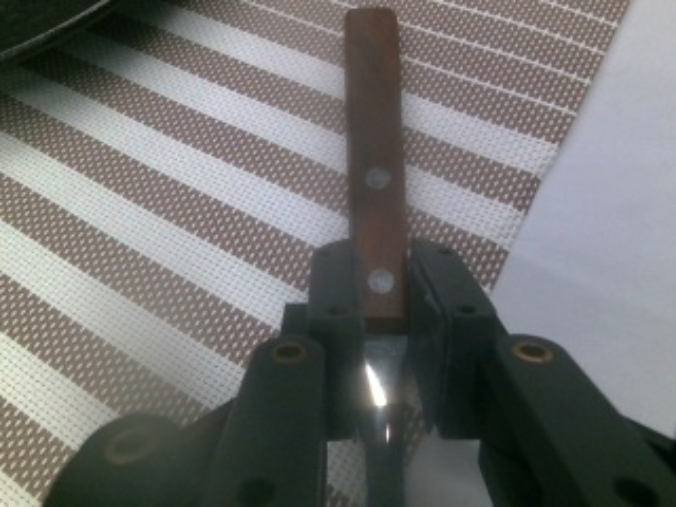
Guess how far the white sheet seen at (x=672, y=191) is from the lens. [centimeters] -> Roughly 11.3 centimeters
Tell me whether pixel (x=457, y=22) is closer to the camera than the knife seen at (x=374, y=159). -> No
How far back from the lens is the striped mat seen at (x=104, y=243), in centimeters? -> Roughly 12.1 centimeters
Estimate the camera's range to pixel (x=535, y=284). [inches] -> Roughly 4.2 inches
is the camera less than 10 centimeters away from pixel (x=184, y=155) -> No
